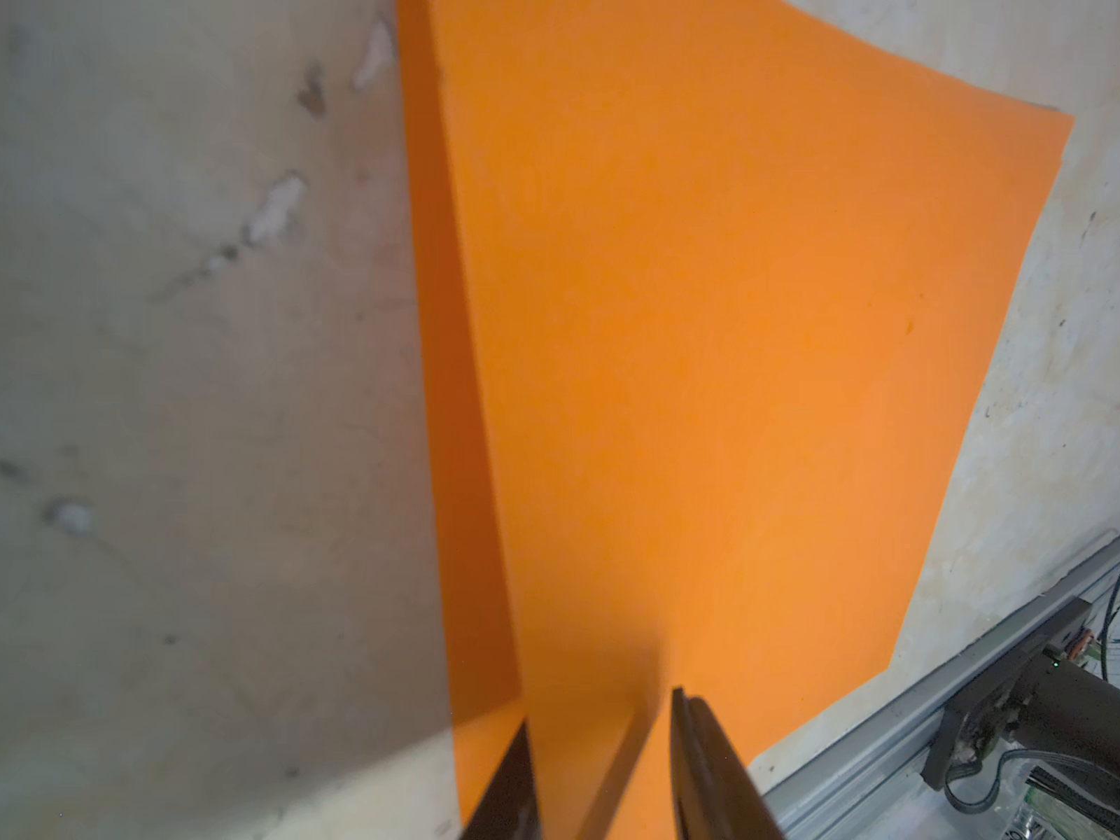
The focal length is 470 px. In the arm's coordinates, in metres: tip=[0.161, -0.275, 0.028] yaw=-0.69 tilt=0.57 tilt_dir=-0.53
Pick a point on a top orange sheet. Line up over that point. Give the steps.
Top orange sheet: at (720, 326)
Spot straight below the gripper: (573, 660)
Error right in the picture ≈ 0.030 m
Error up in the picture ≈ 0.067 m
Picture right, in the arm's axes = (cos(yaw), sin(yaw)) = (cos(-0.69), sin(-0.69)) = (0.771, -0.637)
Picture up, in the arm's axes = (-sin(yaw), cos(yaw)) = (0.637, 0.771)
Move = error right × picture right + error up × picture up = 0.030 × (0.771, -0.637) + 0.067 × (0.637, 0.771) = (0.066, 0.033) m
New position = tip + move = (0.161, -0.275) + (0.066, 0.033) = (0.227, -0.242) m
Distance to move = √(0.066² + 0.033²) = 0.074 m
Lined up before the move (within 0.02 m)? 0.074 ≥ 0.02, so no
